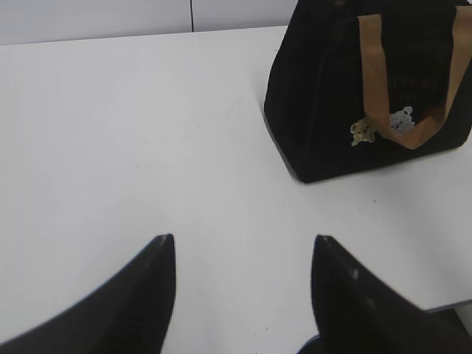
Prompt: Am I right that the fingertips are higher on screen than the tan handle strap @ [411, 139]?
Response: No.

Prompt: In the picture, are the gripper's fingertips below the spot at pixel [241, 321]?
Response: No.

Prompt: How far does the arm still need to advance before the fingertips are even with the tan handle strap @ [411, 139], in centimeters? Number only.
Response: 27.8

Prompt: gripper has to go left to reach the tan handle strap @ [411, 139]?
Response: No.

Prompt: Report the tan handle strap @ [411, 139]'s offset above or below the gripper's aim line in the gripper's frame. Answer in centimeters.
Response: down: 3.8

